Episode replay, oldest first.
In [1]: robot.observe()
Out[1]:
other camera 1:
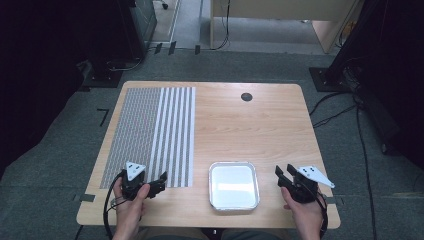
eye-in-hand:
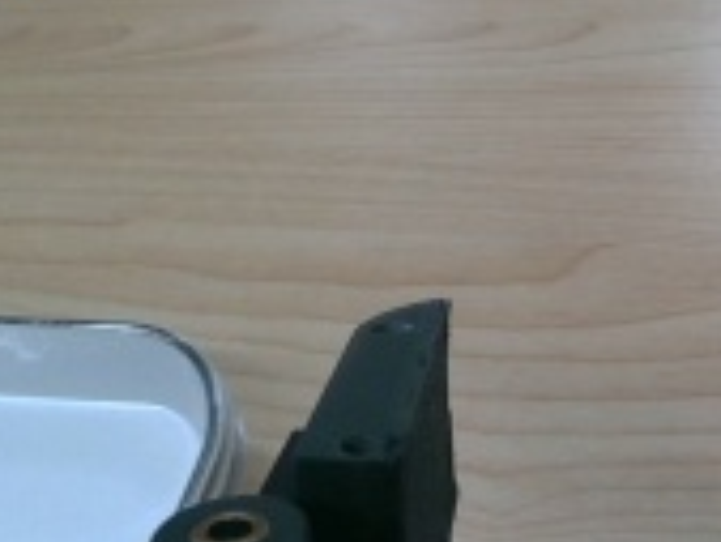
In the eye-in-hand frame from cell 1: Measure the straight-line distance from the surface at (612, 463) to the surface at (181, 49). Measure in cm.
Estimated: 22.1cm.

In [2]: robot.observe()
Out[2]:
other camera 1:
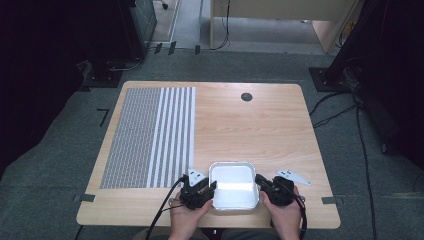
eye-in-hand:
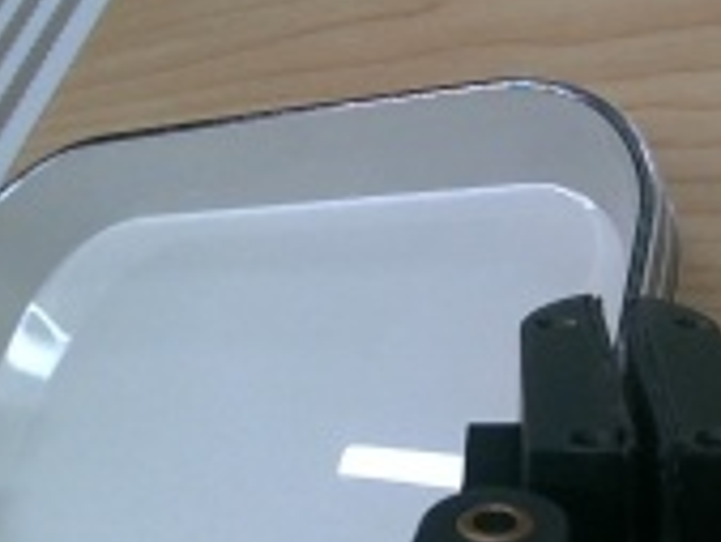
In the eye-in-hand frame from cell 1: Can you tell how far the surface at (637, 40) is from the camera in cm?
Approximately 27.6cm.

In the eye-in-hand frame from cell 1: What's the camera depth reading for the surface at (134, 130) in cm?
I'd say 30.9cm.

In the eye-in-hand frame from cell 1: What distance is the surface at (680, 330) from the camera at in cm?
Close to 19.9cm.

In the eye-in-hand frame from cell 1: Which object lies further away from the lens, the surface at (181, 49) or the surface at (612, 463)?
The surface at (181, 49) is further away.

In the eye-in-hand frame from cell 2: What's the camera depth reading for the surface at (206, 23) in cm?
The depth is 27.7cm.

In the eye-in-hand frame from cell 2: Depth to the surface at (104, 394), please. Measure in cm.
It's 19.6cm away.

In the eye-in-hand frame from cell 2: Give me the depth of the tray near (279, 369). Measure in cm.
Depth: 17.6cm.

